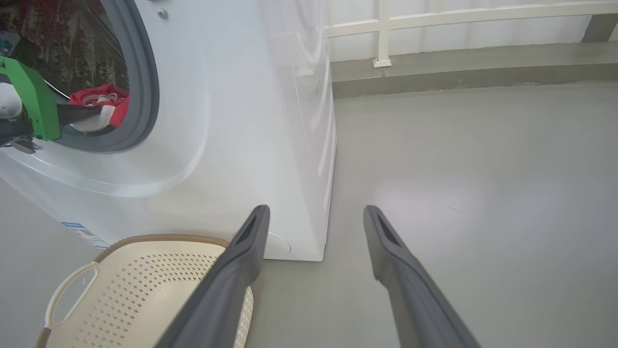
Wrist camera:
Query: What's the depth of the grey gasket located at 148,78 in this frame? Round it.
Result: 24 centimeters
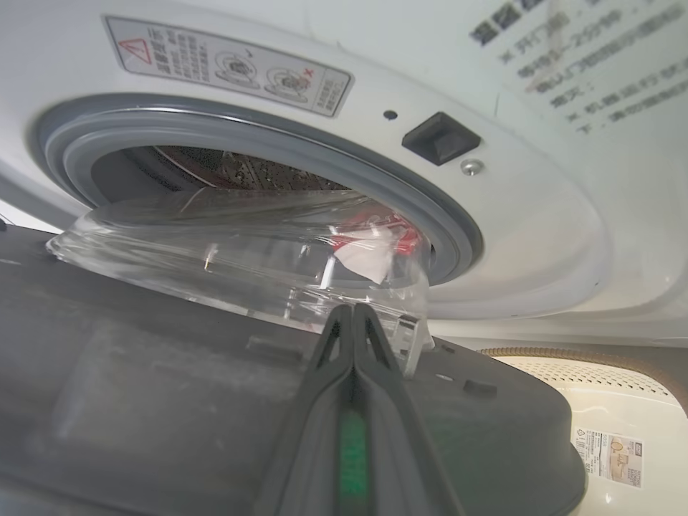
Query: What's the depth of the spot at pixel 591,331 in this frame? Round it.
Result: 33 centimeters
